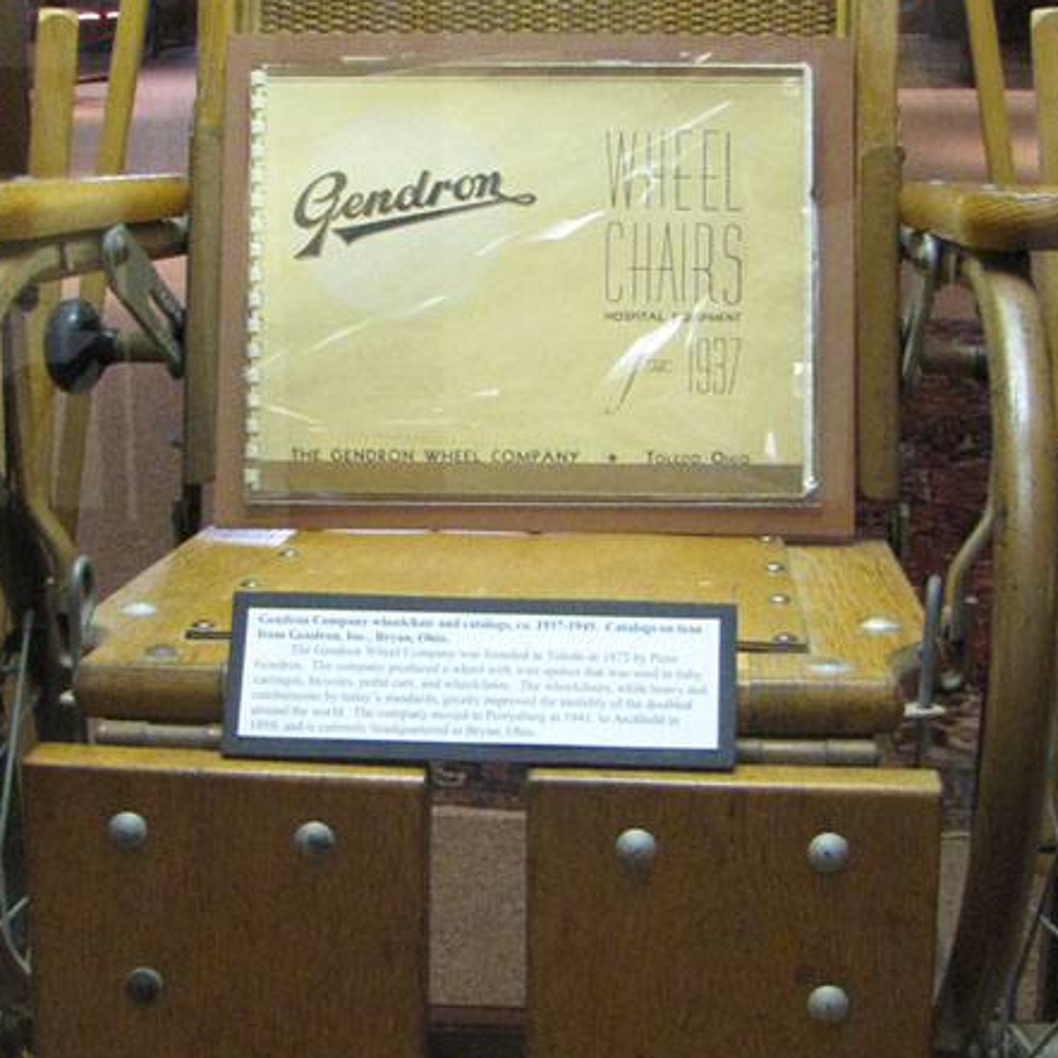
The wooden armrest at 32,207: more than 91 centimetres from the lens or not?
Yep.
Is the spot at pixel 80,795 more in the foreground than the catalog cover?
Yep.
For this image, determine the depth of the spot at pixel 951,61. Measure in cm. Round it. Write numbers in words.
One hundred ninety-seven centimetres.
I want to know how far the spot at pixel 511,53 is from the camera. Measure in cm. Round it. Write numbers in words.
One hundred eighty-five centimetres.
